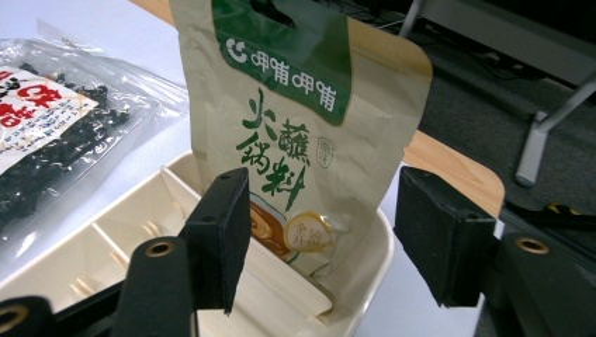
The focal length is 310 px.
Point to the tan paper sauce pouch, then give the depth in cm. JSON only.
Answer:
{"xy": [295, 127], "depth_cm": 14.1}

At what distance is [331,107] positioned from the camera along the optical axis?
0.12 m

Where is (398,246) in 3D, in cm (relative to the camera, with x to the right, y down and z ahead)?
(8.5, 6.4, 25.5)

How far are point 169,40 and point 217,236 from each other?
1.173 ft

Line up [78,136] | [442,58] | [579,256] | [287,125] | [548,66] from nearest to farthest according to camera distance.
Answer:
[287,125]
[78,136]
[579,256]
[548,66]
[442,58]

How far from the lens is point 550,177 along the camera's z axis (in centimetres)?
127.2

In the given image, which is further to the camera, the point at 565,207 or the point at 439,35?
the point at 439,35

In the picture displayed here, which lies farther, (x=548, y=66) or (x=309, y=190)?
(x=548, y=66)

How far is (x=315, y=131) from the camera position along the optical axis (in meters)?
0.14

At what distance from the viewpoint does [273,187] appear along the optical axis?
16.7 centimetres

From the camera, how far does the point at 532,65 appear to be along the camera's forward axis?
4.341 feet

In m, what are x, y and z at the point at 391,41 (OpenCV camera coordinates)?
(0.025, -0.035, 0.082)

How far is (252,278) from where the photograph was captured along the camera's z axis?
0.20 m

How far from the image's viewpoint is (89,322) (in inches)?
2.38

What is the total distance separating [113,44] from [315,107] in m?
0.32

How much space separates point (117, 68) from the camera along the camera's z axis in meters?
0.30

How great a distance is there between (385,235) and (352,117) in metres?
0.07

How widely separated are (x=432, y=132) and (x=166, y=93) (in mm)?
1268
